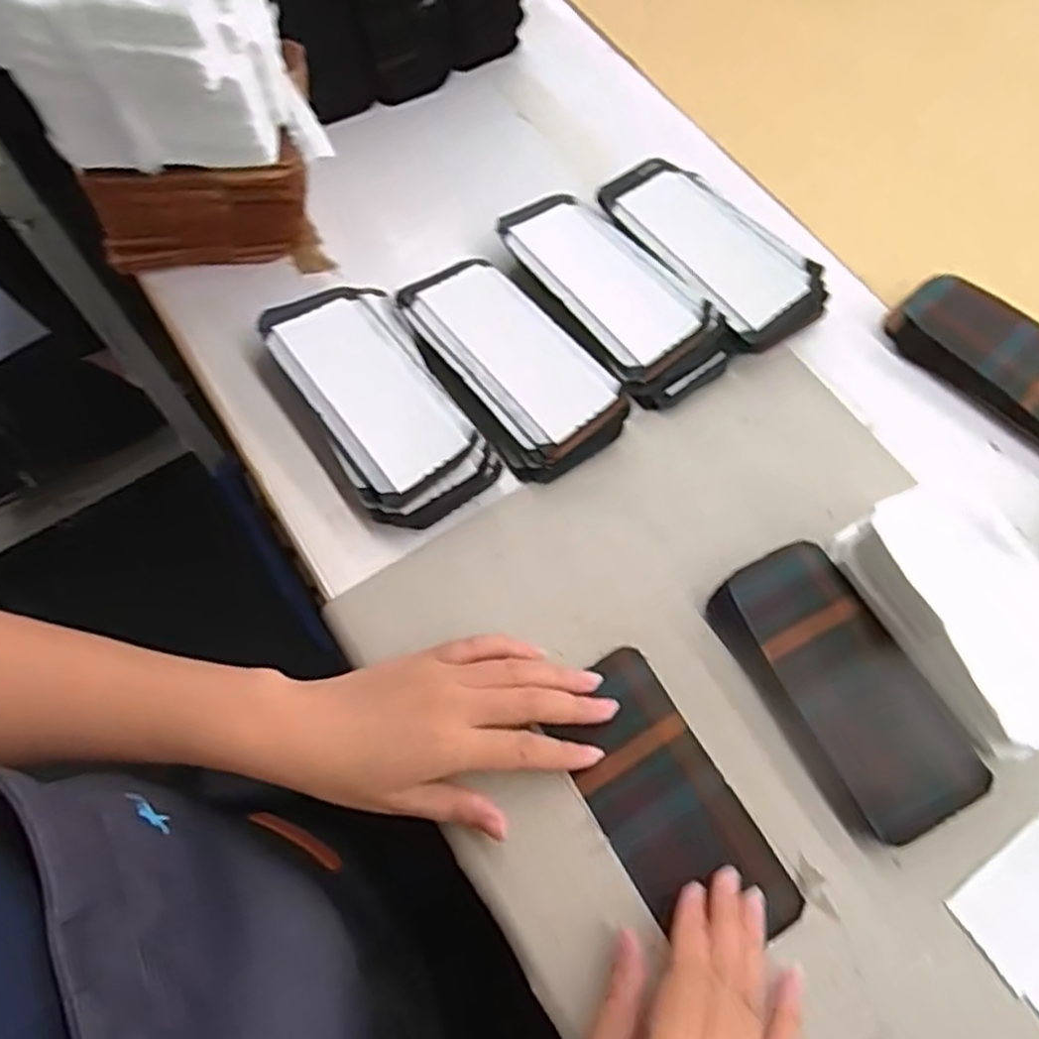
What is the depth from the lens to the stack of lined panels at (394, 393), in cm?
48.8
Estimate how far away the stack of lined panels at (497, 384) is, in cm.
50.8
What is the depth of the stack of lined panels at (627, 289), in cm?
53.8
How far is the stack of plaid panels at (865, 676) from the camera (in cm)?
42.8
